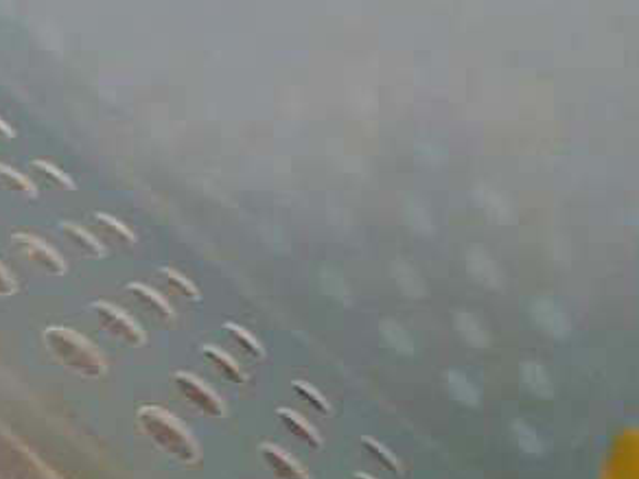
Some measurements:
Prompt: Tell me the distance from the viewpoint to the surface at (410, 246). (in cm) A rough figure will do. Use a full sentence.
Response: In this image, the depth of the surface at (410, 246) is roughly 16 cm.

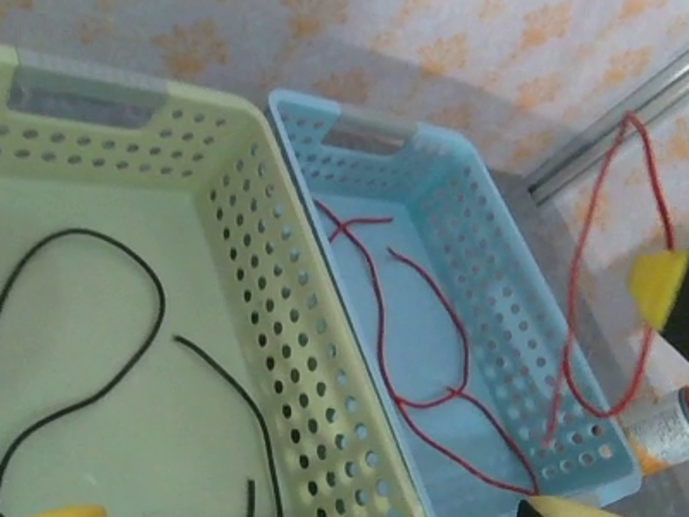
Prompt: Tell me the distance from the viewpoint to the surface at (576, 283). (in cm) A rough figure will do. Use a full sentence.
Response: In this image, the depth of the surface at (576, 283) is roughly 74 cm.

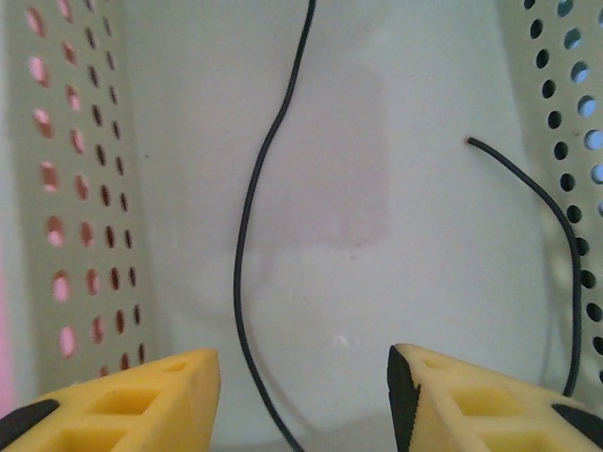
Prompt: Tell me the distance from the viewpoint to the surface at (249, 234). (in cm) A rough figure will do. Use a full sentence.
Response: In this image, the depth of the surface at (249, 234) is roughly 17 cm.

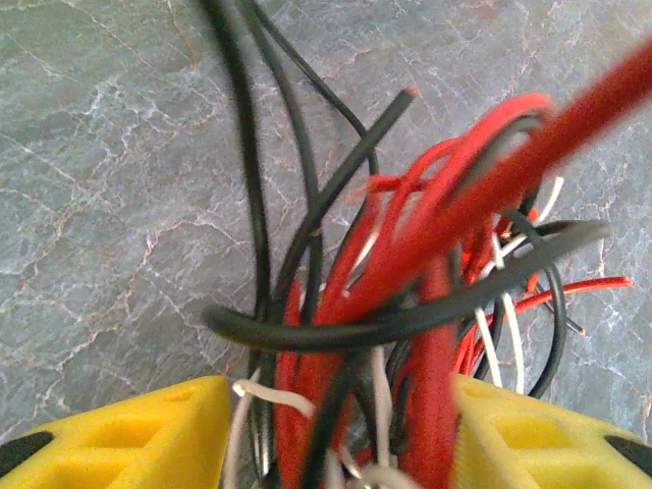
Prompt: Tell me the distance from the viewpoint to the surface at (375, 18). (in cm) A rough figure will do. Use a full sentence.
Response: In this image, the depth of the surface at (375, 18) is roughly 18 cm.

